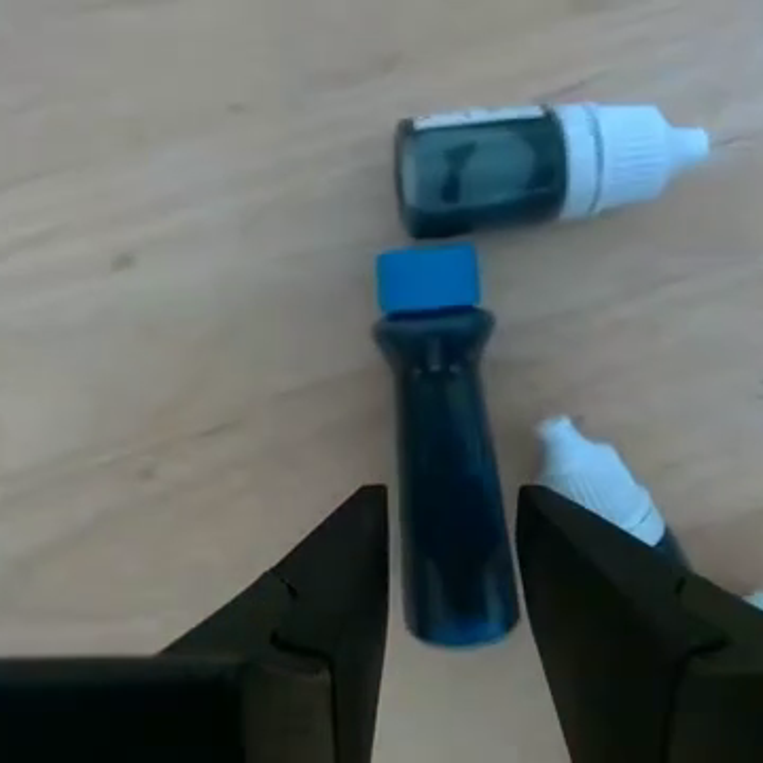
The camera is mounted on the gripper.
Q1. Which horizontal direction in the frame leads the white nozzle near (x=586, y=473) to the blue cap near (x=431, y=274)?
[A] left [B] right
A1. [A]

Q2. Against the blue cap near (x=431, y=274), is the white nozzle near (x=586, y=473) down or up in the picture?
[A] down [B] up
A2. [A]

